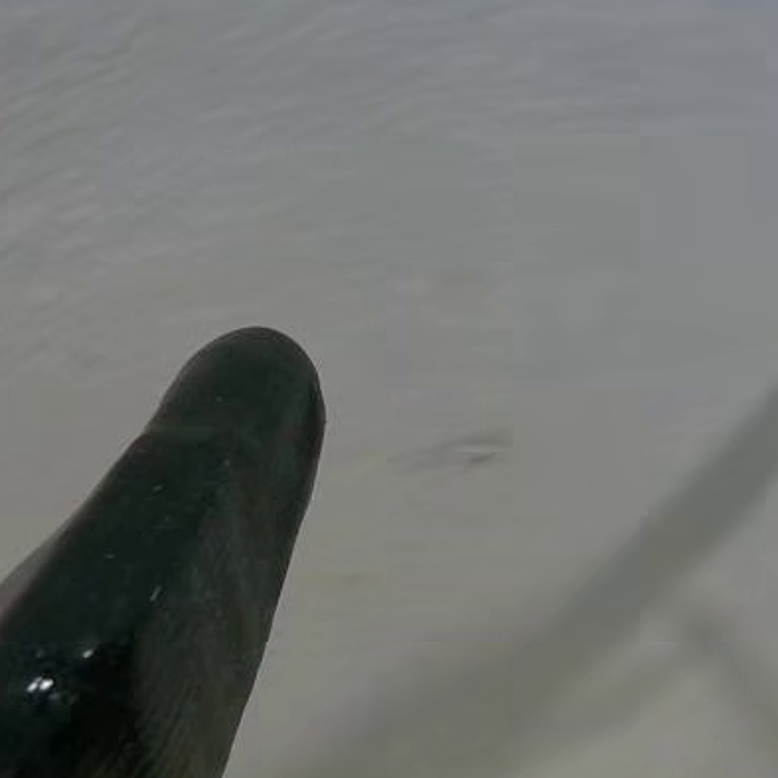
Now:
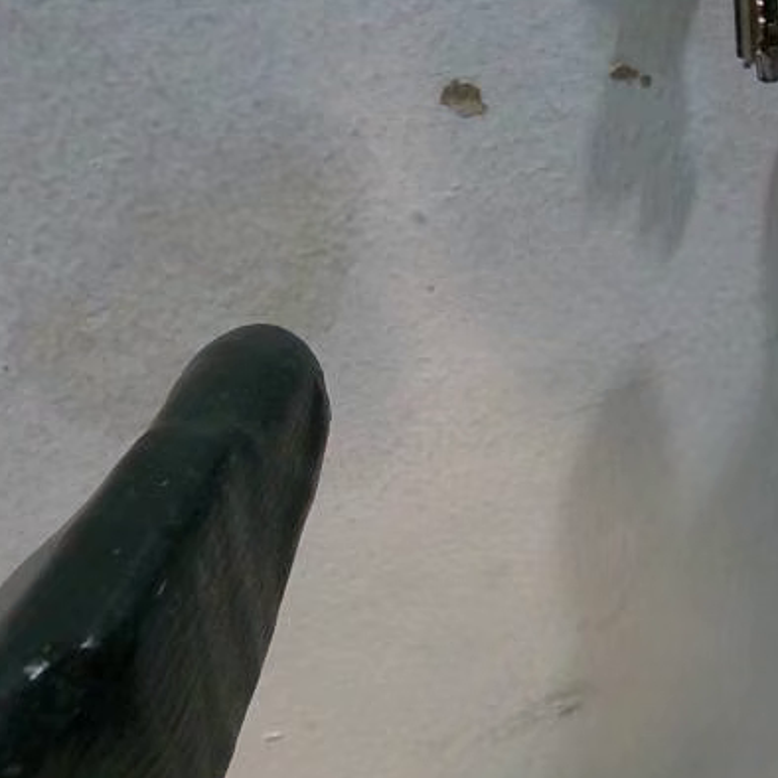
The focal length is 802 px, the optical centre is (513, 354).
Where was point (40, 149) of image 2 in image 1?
out of view
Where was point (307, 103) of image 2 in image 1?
out of view
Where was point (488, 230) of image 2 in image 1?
out of view
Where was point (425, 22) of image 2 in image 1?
out of view
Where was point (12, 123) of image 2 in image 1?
out of view
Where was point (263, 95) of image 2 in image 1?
out of view
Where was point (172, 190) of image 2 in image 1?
out of view
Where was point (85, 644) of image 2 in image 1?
on the gripper
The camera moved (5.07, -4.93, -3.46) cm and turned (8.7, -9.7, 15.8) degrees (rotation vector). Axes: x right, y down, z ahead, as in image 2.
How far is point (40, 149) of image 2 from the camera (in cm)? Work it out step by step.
In image 1: out of view, so can't triangulate
Depth by eye ~ 14.2 cm
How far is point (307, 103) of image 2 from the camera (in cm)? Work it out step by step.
In image 1: out of view, so can't triangulate
Depth by eye ~ 15.1 cm
